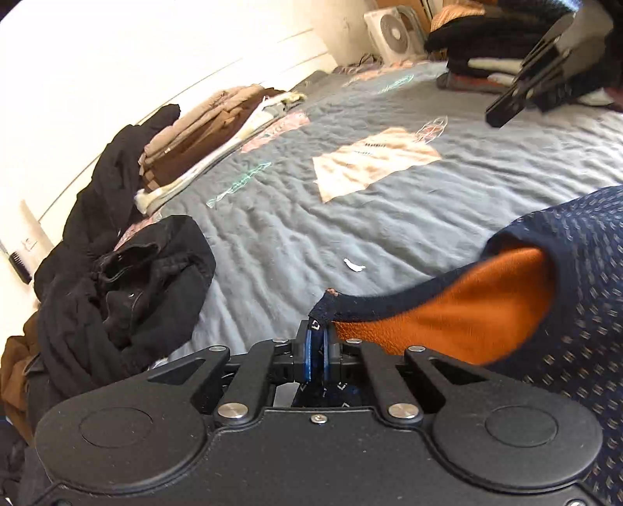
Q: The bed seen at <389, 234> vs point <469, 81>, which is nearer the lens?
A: bed seen at <389, 234>
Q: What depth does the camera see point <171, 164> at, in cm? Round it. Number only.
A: 81
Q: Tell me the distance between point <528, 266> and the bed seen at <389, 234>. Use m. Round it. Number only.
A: 0.15
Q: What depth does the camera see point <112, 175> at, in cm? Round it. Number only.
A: 73
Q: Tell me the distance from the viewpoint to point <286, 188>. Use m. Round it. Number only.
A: 0.50
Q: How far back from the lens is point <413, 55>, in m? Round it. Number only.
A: 1.24
